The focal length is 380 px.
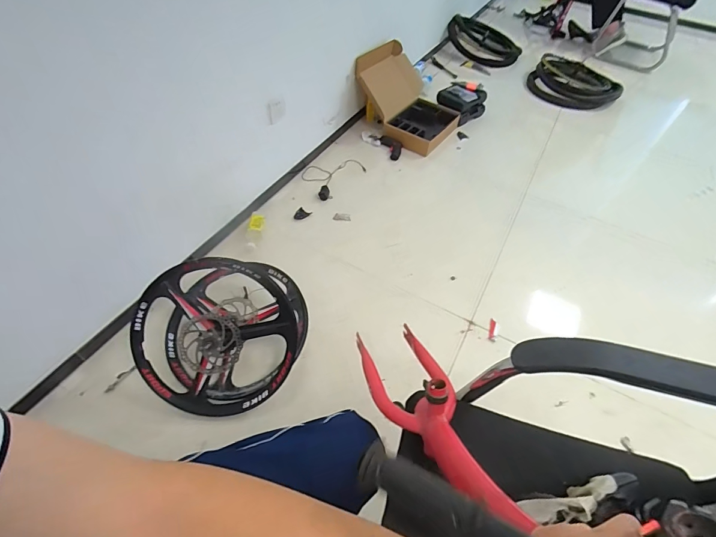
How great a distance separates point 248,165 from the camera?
1378 mm

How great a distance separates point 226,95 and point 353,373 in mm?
857

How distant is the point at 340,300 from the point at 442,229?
1.712ft

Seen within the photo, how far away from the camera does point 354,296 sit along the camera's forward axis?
1.324 meters

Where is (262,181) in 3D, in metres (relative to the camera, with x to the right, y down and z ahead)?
(-0.370, -0.337, 1.458)

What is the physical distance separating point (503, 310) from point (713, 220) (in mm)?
1201

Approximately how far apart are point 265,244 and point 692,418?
4.820 ft

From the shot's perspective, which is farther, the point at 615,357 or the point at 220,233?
the point at 220,233

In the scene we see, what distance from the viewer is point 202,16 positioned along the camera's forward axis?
671 mm

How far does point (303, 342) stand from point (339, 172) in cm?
91.2

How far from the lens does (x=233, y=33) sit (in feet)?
2.947

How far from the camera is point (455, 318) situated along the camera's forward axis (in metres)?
1.273

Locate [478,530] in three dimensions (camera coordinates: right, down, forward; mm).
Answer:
(74, 161, 232)

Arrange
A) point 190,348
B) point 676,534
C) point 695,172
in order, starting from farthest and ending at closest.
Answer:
point 695,172 → point 190,348 → point 676,534

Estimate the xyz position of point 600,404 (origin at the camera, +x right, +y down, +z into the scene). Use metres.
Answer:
(0.717, 0.402, 1.116)

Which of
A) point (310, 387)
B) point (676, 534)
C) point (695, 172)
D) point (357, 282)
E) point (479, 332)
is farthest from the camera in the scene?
point (695, 172)

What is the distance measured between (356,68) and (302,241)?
0.944 m

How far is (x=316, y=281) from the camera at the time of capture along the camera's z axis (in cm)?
134.9

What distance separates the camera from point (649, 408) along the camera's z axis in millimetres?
1165

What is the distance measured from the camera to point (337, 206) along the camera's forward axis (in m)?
1.574

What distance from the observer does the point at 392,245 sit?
1.452 m

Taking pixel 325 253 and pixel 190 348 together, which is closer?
pixel 190 348

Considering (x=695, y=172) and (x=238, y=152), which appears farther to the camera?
(x=695, y=172)
